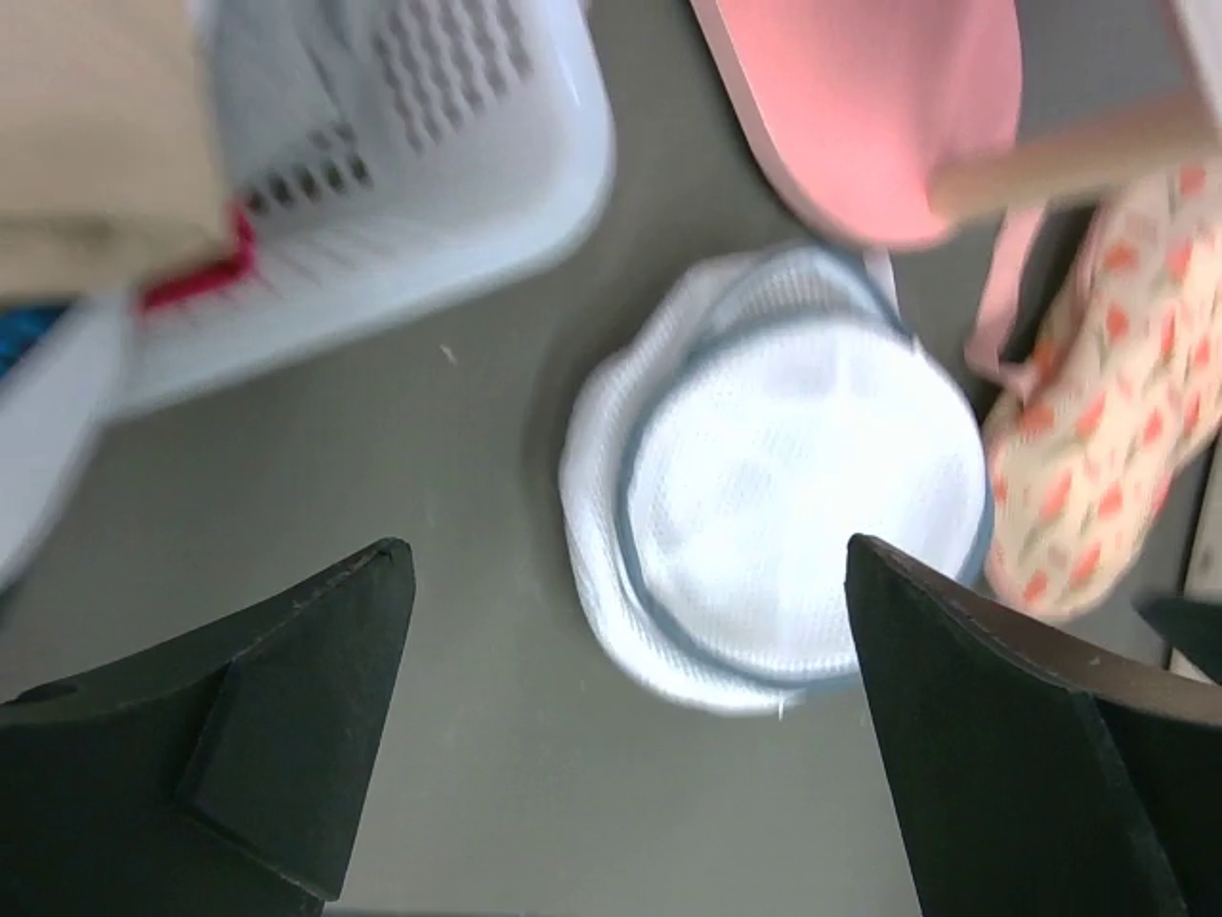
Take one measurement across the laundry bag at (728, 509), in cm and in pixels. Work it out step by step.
Actual size ≈ 17.7 cm
Edge pixels: (590, 622), (922, 352)
Size in pixels = √((922 − 590)² + (622 − 352)²) = 428 px
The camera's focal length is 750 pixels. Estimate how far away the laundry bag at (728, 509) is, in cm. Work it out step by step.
Distance = focal length × actual size ÷ size in pixels = 750 × 17.7 ÷ 428 = 31.0 cm
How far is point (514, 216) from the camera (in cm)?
20.2
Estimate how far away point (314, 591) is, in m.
0.11
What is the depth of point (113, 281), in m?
0.14
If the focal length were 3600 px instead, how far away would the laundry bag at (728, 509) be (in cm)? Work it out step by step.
Distance = focal length × actual size ÷ size in pixels = 3600 × 17.7 ÷ 428 = 148.9 cm
